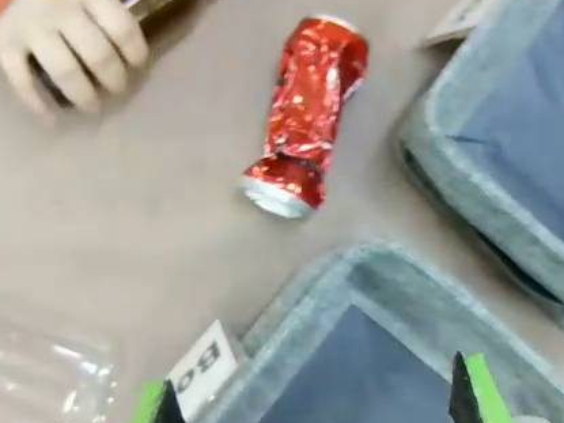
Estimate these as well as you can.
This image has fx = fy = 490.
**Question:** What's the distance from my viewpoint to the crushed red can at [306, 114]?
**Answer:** It's roughly 29.9 cm from the lens.

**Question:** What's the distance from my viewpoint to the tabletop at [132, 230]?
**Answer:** It's roughly 32.8 cm from the lens.

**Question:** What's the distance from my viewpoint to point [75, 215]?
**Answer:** It's roughly 32.8 cm from the lens.

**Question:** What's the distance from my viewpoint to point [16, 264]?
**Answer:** It's roughly 32.2 cm from the lens.

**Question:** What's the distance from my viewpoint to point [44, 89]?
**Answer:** It's roughly 29.5 cm from the lens.

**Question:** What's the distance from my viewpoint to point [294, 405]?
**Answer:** It's roughly 30.9 cm from the lens.

